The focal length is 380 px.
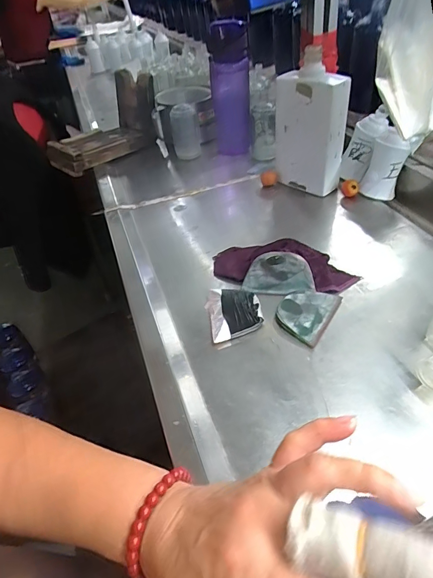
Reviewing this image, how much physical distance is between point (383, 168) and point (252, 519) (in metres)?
0.575

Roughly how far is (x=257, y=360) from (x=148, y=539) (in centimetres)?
21.2

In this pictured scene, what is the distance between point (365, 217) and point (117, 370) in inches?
31.28

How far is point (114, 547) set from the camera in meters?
0.222

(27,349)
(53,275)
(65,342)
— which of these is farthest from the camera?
(53,275)

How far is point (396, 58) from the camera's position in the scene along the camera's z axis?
40.5 centimetres

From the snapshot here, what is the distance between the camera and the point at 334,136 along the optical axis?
586 millimetres

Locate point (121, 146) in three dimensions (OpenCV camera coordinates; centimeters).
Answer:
(-20.7, -31.0, 83.0)

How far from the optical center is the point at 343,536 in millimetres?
159

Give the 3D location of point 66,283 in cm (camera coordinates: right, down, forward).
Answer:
(-57.4, -2.0, 145.8)

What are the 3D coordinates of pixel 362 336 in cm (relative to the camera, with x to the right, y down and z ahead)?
(15.8, 5.2, 41.4)

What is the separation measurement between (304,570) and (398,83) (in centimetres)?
45.7

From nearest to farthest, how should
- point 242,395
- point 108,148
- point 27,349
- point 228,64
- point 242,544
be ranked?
point 242,544, point 242,395, point 228,64, point 108,148, point 27,349

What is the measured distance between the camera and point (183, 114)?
76.6cm

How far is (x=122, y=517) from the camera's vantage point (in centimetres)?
22.3

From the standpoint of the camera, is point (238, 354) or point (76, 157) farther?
point (76, 157)

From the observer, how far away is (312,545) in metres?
0.160

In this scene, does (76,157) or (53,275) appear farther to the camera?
(53,275)

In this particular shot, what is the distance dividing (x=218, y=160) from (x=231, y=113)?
10.8 cm

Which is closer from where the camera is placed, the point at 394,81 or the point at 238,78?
the point at 394,81

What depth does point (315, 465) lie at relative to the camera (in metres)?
0.187

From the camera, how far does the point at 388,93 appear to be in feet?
1.382

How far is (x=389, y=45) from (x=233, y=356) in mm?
364
